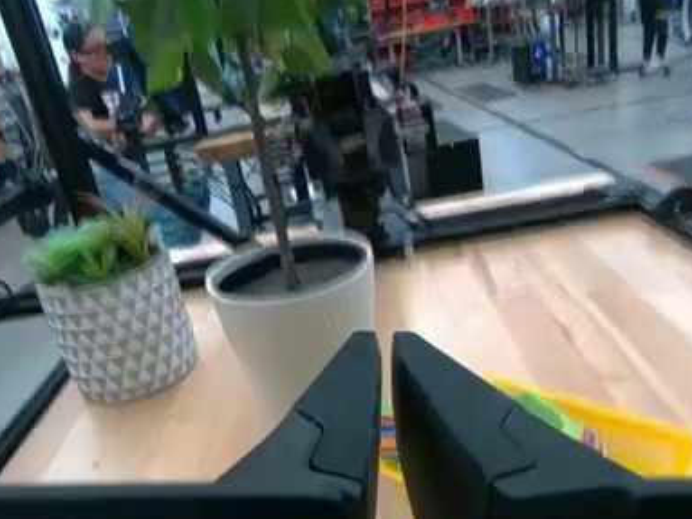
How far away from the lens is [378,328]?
2.064 ft

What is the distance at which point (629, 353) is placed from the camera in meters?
0.511

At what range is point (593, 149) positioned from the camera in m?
4.190

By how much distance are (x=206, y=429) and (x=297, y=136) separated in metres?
0.299

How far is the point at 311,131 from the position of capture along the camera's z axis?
59.4 cm

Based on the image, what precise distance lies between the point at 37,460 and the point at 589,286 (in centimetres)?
56.8

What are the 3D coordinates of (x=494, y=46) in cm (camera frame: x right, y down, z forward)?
(142.1, -204.8, 564.3)

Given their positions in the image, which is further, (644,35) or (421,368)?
(644,35)

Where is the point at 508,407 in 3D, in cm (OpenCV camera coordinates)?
(2.1, 1.9, 7.7)

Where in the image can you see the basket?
(627, 433)

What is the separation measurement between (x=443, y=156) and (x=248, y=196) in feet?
3.200

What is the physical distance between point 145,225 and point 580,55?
5.960 m

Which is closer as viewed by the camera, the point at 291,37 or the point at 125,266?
the point at 291,37

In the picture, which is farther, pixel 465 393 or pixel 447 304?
pixel 447 304

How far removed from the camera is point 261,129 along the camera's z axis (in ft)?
1.393

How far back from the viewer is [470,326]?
0.600 metres

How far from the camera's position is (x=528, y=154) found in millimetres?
4002

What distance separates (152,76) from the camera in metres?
0.380
